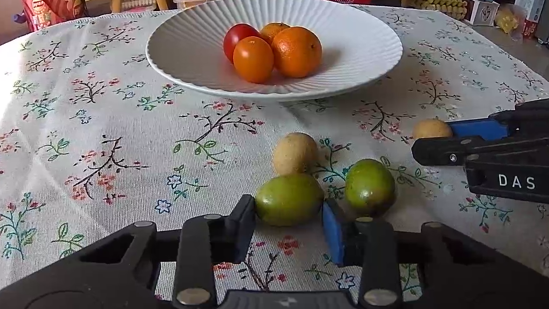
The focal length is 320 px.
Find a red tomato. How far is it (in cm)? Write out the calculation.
Location: (238, 37)
Edge pixels: (224, 53), (251, 26)
Apparent size = √((251 - 224)² + (53 - 26)²) = 38 px
True size ≈ 3.1 cm
Depth = focal length × true size / apparent size = 320 × 3.1 / 38 = 26.1 cm
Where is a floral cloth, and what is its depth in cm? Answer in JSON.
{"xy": [85, 117], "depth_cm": 20.6}
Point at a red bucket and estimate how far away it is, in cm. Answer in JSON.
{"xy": [51, 0], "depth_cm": 82.1}
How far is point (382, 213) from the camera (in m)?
0.15
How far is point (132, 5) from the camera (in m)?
1.01
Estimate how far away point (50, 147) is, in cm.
18.1
